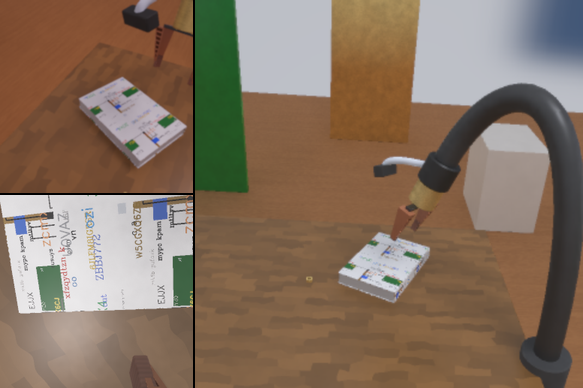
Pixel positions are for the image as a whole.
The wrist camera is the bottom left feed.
### Which of the two, the spot at pixel (116, 360) or the book at (142, 217), is further from the camera?
A) the book at (142, 217)
B) the spot at pixel (116, 360)
B) the spot at pixel (116, 360)

### Which of the two, the spot at pixel (61, 205) or the spot at pixel (109, 371), is further from the camera?
A) the spot at pixel (109, 371)
B) the spot at pixel (61, 205)
A) the spot at pixel (109, 371)

### Which of the two, the spot at pixel (181, 201) or the spot at pixel (24, 330), is further from the camera?
A) the spot at pixel (181, 201)
B) the spot at pixel (24, 330)
B) the spot at pixel (24, 330)

### Which of the two, the spot at pixel (74, 339) or the spot at pixel (104, 248), is further from the camera?
A) the spot at pixel (104, 248)
B) the spot at pixel (74, 339)
B) the spot at pixel (74, 339)

